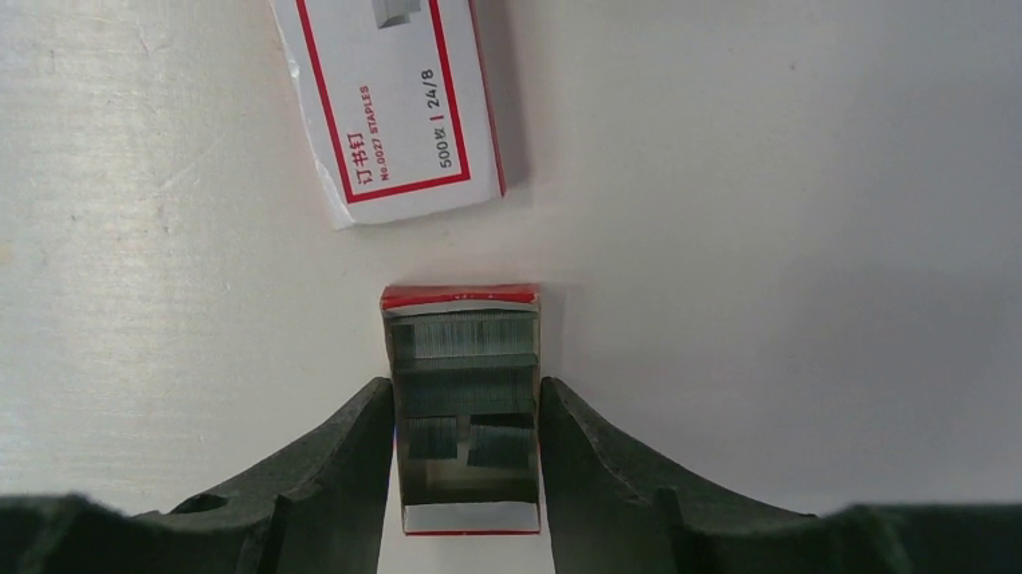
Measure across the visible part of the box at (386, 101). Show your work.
Real size ≈ 3.7 cm
Opposite edges: (303, 116), (485, 84)
Size in pixels = sqrt((485 - 303)^2 + (116 - 84)^2) = 185 px
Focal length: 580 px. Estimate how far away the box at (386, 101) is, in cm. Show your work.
Depth = focal length * real size / size in pixels = 580 * 3.7 / 185 = 11.6 cm
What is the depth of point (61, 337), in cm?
14.5
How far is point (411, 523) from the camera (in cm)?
15.2
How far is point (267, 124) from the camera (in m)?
0.13
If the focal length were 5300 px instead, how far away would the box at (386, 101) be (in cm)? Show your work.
Depth = focal length * real size / size in pixels = 5300 * 3.7 / 185 = 106.0 cm
